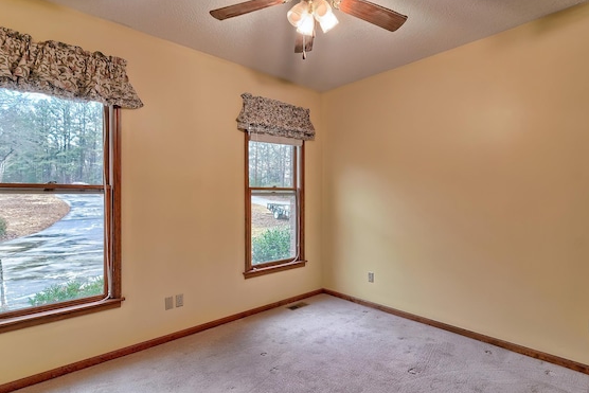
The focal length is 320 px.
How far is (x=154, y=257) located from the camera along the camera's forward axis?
9.23 feet

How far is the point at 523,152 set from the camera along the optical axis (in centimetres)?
255

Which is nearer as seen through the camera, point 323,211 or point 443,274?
point 443,274

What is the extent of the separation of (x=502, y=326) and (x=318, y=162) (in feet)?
8.80

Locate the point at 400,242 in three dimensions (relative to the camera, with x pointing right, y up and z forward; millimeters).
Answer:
(1157, -498, 3369)

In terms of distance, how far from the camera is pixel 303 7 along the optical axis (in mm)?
1921

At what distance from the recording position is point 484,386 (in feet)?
6.87

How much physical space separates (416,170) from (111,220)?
2.88m

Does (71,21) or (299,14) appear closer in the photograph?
(299,14)

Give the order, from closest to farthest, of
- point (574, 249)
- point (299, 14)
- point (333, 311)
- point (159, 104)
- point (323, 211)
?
point (299, 14) → point (574, 249) → point (159, 104) → point (333, 311) → point (323, 211)

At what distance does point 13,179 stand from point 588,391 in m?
4.15

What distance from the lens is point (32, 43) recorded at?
7.35 feet

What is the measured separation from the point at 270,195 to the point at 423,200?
66.7 inches

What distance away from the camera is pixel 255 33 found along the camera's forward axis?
274cm

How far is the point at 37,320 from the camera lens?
2253 mm

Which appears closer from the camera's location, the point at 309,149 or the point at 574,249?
the point at 574,249

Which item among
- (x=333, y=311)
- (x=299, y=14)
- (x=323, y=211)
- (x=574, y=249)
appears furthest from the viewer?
(x=323, y=211)

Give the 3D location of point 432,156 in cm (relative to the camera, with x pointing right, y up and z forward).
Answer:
(139, 40, 314)

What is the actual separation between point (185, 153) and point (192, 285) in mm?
1269

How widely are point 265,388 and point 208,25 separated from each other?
2.80m

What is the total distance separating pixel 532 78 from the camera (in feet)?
8.23

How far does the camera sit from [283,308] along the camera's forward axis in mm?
3620

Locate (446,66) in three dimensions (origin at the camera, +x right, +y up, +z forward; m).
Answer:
(1.47, 1.25, 3.03)
